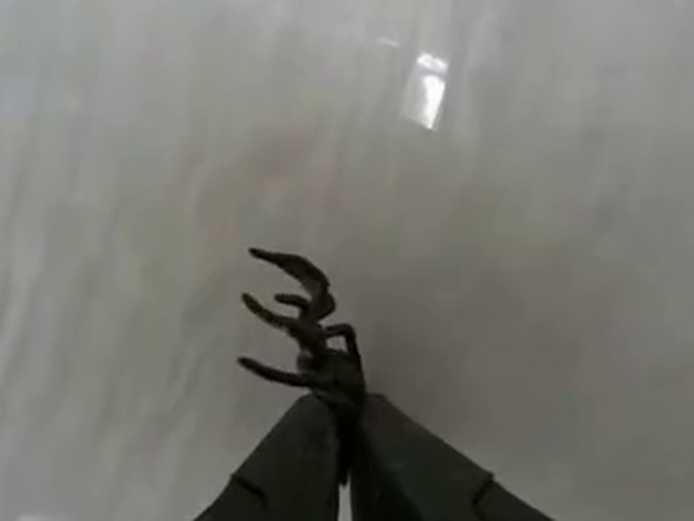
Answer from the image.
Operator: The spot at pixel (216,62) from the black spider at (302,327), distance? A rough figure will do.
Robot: 4 centimetres
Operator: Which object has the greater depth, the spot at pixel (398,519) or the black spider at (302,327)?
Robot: the black spider at (302,327)
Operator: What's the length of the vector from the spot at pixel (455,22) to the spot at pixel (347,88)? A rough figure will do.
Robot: 2 centimetres
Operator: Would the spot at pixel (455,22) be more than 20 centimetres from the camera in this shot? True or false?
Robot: false
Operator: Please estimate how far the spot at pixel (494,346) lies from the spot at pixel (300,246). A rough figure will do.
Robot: 3 centimetres
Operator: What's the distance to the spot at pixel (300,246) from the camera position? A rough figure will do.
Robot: 10 centimetres
